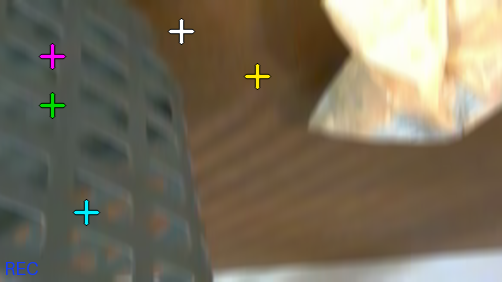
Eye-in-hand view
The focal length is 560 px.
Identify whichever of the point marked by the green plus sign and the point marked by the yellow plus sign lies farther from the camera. point marked by the yellow plus sign
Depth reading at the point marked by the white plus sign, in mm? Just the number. 323
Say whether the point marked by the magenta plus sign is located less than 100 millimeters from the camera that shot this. nope
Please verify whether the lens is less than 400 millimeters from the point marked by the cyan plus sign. yep
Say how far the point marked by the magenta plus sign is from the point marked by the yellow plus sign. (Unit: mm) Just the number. 169
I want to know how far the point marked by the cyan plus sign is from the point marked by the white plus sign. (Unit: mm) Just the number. 171
